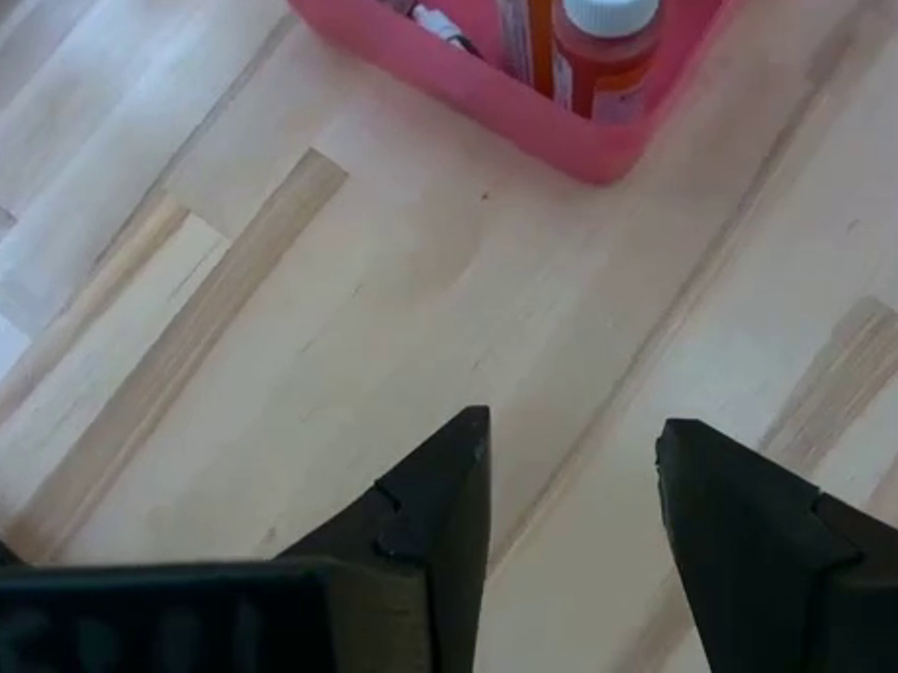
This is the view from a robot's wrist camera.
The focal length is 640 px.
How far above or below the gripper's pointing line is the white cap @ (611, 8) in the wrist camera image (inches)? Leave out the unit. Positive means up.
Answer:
3.1
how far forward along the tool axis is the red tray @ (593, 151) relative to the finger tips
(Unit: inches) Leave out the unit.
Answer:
5.3
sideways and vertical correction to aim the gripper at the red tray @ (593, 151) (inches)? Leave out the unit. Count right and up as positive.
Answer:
0.5, 1.5
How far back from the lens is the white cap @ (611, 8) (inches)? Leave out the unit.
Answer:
6.6
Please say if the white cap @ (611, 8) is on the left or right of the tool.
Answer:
right
